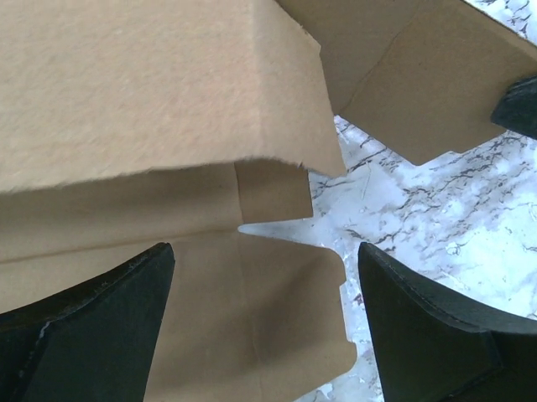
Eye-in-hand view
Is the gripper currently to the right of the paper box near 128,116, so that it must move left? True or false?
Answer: true
